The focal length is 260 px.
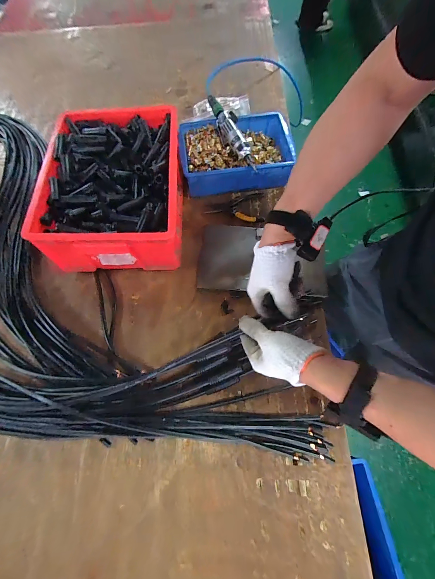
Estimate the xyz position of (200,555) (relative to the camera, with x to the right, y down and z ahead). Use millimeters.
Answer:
(-28, 442, 408)

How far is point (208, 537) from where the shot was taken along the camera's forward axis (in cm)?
41.7

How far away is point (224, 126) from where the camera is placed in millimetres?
688

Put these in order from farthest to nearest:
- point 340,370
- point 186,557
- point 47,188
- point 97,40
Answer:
point 97,40, point 47,188, point 186,557, point 340,370

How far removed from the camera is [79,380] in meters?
0.507

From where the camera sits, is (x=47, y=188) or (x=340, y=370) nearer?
(x=340, y=370)

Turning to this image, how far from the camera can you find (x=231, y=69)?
864mm

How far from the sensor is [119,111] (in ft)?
2.178

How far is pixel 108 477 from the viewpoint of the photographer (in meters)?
0.462

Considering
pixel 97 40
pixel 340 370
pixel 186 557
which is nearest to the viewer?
pixel 340 370

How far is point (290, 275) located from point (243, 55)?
1.424 metres

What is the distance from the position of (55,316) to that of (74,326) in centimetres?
5.5

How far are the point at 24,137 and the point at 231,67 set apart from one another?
700 mm

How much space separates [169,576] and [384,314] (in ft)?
1.921

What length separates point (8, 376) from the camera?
526 millimetres

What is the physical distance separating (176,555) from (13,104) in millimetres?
1444

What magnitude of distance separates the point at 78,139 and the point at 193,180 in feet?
0.936

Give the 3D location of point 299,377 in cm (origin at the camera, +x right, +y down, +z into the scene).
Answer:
(11.5, 12.5, 35.7)

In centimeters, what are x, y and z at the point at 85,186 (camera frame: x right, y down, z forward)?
(-29.4, -22.8, 57.0)

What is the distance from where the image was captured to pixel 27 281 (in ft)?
2.009

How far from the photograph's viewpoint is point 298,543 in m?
0.417

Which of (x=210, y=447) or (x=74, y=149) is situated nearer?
(x=210, y=447)

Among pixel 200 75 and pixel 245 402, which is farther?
pixel 200 75
